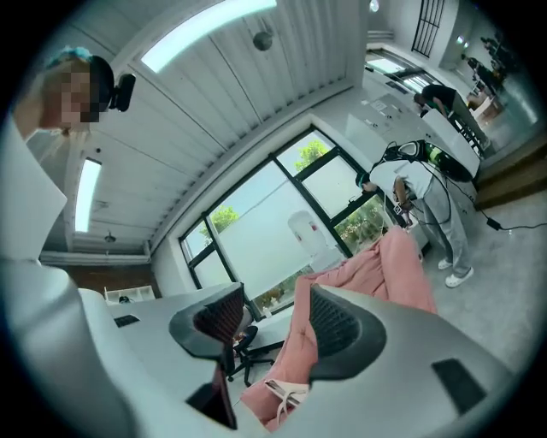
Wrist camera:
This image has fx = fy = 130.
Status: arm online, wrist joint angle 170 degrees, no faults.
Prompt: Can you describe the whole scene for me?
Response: This is a fisheye view of a bright room with a white ridged ceiling, strip lights and large dark-framed windows. Pink fabric lies beyond the dark gripper jaws, and a person with a blurred face and a head-mounted device is close by on the left. On the right, someone wearing a pack with cables is bending forward, with more people further back.

Prompt: How far away from the viewer does the point near (377, 275) sit?
Response: approximately 0.41 m

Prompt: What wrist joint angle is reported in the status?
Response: 170 degrees

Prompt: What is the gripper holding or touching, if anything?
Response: It's unclear; pink fabric is between or just behind the jaws.

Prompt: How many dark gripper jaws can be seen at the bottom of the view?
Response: Two

